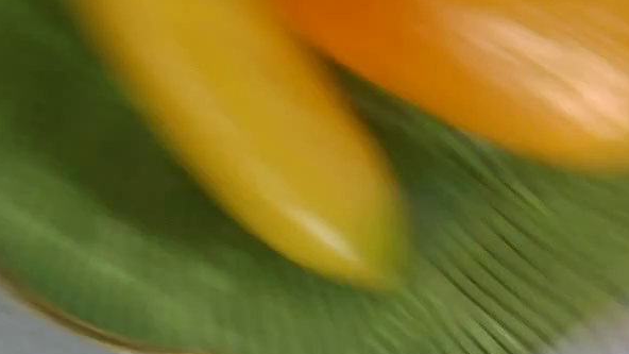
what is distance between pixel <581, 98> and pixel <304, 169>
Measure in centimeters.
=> 5.0 centimeters
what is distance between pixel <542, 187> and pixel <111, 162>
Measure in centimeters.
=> 9.0 centimeters
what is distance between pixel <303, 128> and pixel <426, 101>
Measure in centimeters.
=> 2.3 centimeters
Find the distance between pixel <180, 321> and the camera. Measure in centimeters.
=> 19.6 centimeters
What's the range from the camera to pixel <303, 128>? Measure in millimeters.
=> 180 millimeters
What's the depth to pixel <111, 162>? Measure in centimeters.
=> 19.8 centimeters
